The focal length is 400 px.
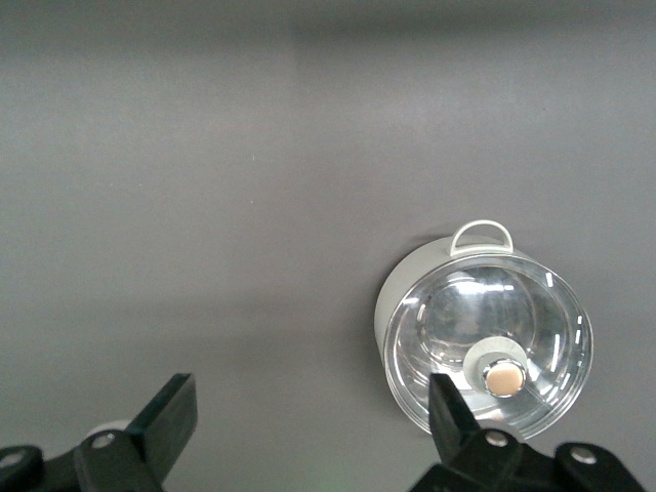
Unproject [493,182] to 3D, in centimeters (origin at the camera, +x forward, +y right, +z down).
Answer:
(55.4, 22.8, -9.1)

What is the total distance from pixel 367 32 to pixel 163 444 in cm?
54.1

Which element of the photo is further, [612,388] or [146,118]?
[612,388]

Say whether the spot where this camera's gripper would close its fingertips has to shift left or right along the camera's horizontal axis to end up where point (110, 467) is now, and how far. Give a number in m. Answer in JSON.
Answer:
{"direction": "left", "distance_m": 0.043}

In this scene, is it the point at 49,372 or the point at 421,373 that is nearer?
the point at 421,373

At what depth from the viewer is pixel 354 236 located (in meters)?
0.574

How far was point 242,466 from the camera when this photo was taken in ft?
2.128

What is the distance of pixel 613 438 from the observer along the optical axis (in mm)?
618

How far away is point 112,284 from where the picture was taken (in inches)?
23.59

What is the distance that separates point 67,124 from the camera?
0.559 metres

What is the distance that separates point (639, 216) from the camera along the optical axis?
55.5cm

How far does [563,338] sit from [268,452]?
0.475 m

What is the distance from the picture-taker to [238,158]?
1.836 ft

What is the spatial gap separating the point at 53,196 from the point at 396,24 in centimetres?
54.4

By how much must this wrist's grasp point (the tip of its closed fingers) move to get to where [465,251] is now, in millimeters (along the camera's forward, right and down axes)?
(292, 166, -55)

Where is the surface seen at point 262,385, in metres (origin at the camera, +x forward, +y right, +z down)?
(0.621, -0.106, 0.217)

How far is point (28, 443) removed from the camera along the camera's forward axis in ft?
2.134

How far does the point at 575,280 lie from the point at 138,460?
0.623 metres

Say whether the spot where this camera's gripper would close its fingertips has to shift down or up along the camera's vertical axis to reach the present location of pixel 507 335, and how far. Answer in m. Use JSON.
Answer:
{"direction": "down", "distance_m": 0.064}

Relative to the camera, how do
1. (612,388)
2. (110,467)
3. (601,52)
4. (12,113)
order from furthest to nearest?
(612,388), (12,113), (601,52), (110,467)

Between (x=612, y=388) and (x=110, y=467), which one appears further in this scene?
(x=612, y=388)

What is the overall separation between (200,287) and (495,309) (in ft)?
1.409

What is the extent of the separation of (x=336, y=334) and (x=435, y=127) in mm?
331

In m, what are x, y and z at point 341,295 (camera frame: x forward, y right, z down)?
(0.591, 0.016, 0.072)

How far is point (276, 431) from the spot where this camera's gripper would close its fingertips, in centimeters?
53.2

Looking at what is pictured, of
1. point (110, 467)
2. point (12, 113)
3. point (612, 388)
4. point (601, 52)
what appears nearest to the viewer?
point (110, 467)

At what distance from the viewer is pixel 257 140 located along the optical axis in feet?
1.820
